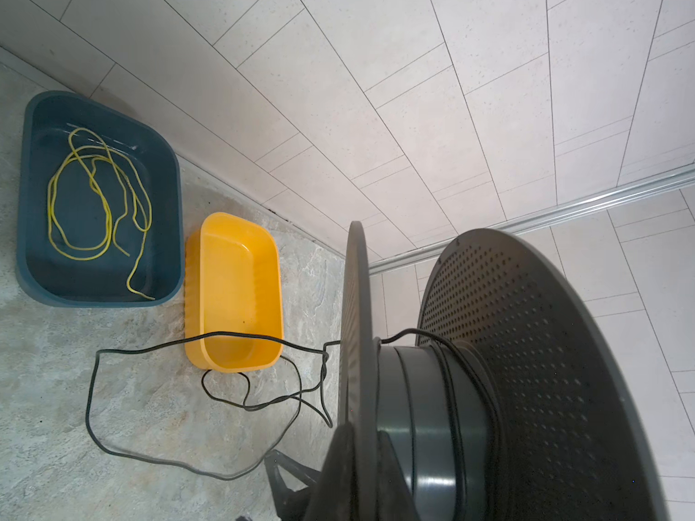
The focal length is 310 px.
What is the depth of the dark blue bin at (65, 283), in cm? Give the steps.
Actual size ≈ 24.0 cm
Edges: (99, 306), (104, 106)
Size in the image = √((104 − 99)² + (306 − 106)²) = 200 px
Depth = focal length × actual size ÷ size in the image = 310 × 24.0 ÷ 200 = 37.2 cm
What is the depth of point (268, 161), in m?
0.61
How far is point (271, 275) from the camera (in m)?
0.60
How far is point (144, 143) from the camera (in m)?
0.45
